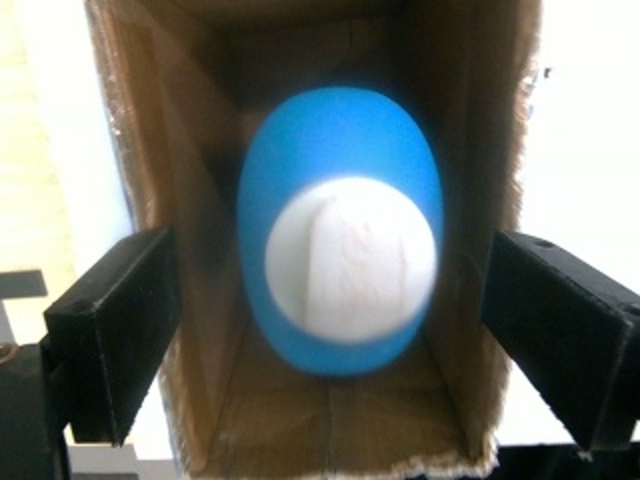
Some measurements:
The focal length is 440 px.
### Is the spot at column 505, row 127 out past 10 inches from the camera? Yes or no?
No.

### distance camera the spot at column 265, row 175
Tell me briefly.
Roughly 4.0 inches.

### Ranking the blue-and-white bottle at column 343, row 259 and the spot at column 9, row 109 by distance from the camera, which comes out farther? Tell me briefly.
I think the spot at column 9, row 109.

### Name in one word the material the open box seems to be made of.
Cardboard

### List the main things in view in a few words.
Blue-and-white bottle, brown box, black gripper jaws

### How far back from the lens is the spot at column 193, row 69? Tell me briefly.
Close to 6.4 inches.

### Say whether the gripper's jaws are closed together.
No, they are apart.

